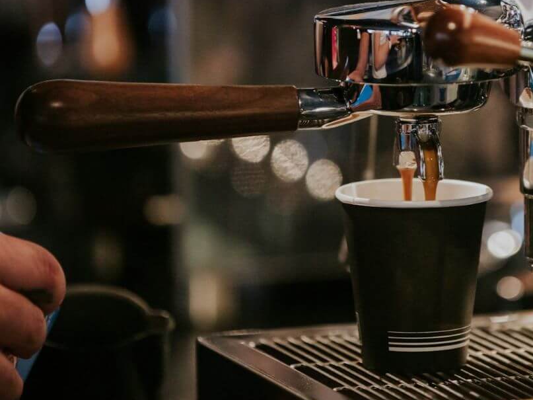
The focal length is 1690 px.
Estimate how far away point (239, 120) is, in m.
0.757
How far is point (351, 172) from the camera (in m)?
1.022
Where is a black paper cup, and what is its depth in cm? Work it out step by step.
Location: (414, 272)
Edges: (414, 180), (414, 372)
Span in pixels = 372 − 180 = 192 px
Physical span ≈ 9.0 cm
Distance = focal length × physical span ÷ span in pixels = 1690 × 9.0 ÷ 192 = 79.2 cm
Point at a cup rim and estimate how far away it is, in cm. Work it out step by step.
Location: (414, 203)
Edges: (335, 197), (492, 197)
Span in pixels = 492 − 335 = 157 px
Physical span ≈ 7.3 cm
Distance = focal length × physical span ÷ span in pixels = 1690 × 7.3 ÷ 157 = 78.6 cm
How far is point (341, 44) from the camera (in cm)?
77.1
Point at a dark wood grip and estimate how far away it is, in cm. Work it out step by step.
Location: (148, 114)
Edges: (16, 118), (297, 108)
Span in pixels = √((297 − 16)² + (118 − 108)²) = 281 px
Physical span ≈ 12.4 cm
Distance = focal length × physical span ÷ span in pixels = 1690 × 12.4 ÷ 281 = 74.6 cm
